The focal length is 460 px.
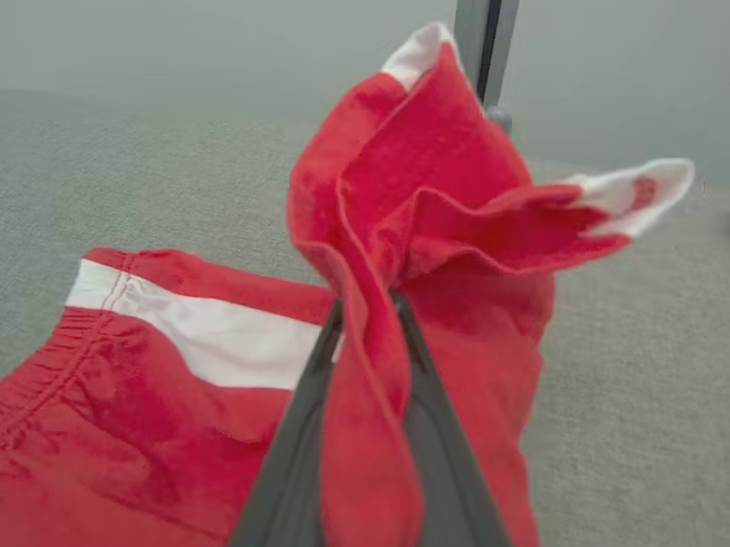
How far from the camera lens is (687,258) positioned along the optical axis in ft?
0.784

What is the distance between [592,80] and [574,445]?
46.7 centimetres

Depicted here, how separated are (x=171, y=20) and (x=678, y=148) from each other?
664 mm

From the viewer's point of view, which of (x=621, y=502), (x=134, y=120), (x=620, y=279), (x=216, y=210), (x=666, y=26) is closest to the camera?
(x=621, y=502)

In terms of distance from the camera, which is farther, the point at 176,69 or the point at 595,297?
the point at 176,69

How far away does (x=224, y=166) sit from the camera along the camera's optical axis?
30.6cm

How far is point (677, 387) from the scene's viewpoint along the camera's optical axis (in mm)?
186

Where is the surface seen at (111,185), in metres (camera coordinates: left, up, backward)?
(0.161, 0.056, -0.291)

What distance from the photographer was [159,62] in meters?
0.670

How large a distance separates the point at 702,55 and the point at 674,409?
0.441m

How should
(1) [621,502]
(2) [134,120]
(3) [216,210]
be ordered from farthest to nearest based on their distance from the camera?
(2) [134,120] > (3) [216,210] > (1) [621,502]

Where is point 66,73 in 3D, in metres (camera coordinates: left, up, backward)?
(0.492, 0.330, -0.748)

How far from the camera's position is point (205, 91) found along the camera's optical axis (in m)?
0.680

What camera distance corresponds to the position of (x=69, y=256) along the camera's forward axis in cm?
24.6

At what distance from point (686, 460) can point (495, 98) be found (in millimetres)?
481

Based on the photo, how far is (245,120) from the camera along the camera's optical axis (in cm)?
36.4

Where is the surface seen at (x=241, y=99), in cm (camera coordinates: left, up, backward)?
(18.1, 25.6, -67.0)

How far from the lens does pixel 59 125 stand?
14.05 inches

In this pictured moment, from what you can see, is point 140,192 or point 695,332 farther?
point 140,192

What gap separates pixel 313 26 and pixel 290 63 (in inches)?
2.47

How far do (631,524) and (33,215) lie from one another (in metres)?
0.337

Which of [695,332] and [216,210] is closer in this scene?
[695,332]

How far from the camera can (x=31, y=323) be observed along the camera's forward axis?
217 millimetres
